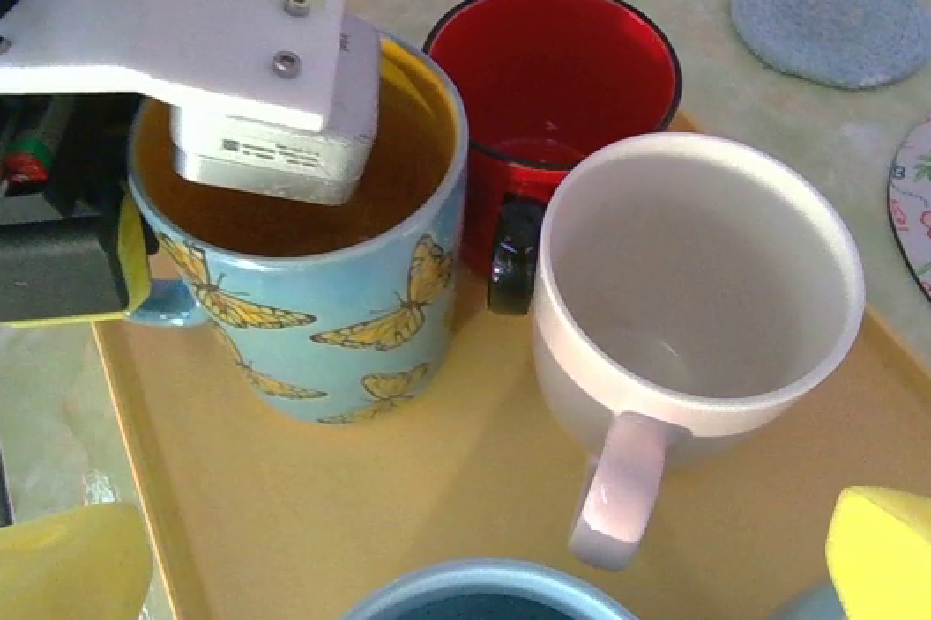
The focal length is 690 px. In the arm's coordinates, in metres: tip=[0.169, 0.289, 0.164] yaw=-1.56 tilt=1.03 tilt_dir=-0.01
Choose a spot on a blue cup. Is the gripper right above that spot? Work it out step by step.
Blue cup: pixel (327, 302)
Going straight down, the gripper lands at: (483, 608)
Offset right in the image ≈ -0.037 m
Offset up in the image ≈ 0.065 m
Image right, in the arm's axes = (cos(yaw), sin(yaw)) = (cos(-1.56), sin(-1.56)) = (0.011, -1.000)
Image up, in the arm's axes = (-sin(yaw), cos(yaw)) = (1.000, 0.011)
Move = offset right × image right + offset up × image up = -0.037 × (0.011, -1.000) + 0.065 × (1.000, 0.011) = (0.065, 0.038) m
New position = tip + move = (0.169, 0.289) + (0.065, 0.038) = (0.234, 0.327) m
Distance to move = √(0.065² + 0.038²) = 0.075 m
Lined up (within 0.02 m)? 0.075 ≥ 0.02, so no
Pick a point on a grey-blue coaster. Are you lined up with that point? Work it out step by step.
Grey-blue coaster: pixel (826, 20)
Going straight down, the gripper lands at: (483, 608)
Offset right in the image ≈ 0.194 m
Offset up in the image ≈ 0.293 m
Image right, in the arm's axes = (cos(yaw), sin(yaw)) = (cos(-1.56), sin(-1.56)) = (0.011, -1.000)
Image up, in the arm's axes = (-sin(yaw), cos(yaw)) = (1.000, 0.011)
Move = offset right × image right + offset up × image up = 0.194 × (0.011, -1.000) + 0.293 × (1.000, 0.011) = (0.295, -0.191) m
New position = tip + move = (0.169, 0.289) + (0.295, -0.191) = (0.464, 0.098) m
Distance to move = √(0.295² + (-0.191)²) = 0.351 m
Lined up (within 0.02 m)? 0.351 ≥ 0.02, so no
